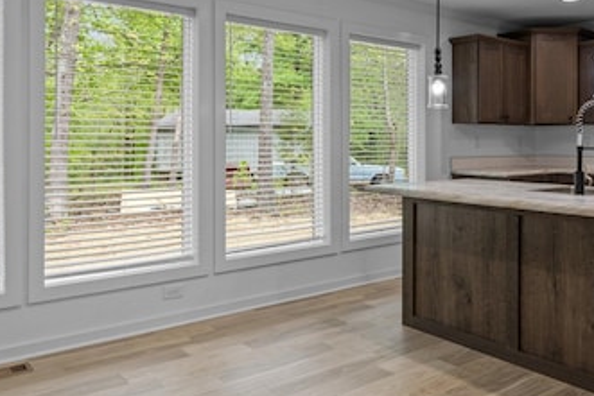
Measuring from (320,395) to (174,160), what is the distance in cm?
191

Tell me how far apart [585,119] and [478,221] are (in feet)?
10.9

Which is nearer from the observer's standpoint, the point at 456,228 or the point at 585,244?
the point at 585,244

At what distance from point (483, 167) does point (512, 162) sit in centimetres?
54

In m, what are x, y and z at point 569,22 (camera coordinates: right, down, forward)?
(2.91, -1.87, 5.79)

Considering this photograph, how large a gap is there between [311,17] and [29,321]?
2811mm

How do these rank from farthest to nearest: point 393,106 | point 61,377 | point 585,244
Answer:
point 393,106
point 61,377
point 585,244

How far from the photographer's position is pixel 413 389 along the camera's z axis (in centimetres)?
294

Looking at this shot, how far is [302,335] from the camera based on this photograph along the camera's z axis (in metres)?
3.79

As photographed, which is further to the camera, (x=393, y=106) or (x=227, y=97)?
(x=393, y=106)

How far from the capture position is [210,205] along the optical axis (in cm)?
417

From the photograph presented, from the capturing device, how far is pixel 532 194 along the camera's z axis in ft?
9.85

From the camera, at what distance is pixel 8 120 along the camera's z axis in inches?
135

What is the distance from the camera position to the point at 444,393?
9.46ft

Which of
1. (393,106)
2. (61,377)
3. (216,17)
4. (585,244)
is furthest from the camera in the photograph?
(393,106)

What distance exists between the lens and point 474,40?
530cm

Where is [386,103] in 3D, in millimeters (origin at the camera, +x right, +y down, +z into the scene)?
(819, -862, 5157)

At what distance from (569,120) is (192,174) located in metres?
3.80

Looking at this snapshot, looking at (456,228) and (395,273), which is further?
(395,273)

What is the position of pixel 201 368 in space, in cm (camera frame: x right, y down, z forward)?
(-50, 91, 335)

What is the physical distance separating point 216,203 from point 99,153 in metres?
0.84

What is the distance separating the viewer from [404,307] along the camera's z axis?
3907 mm

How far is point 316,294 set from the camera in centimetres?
473
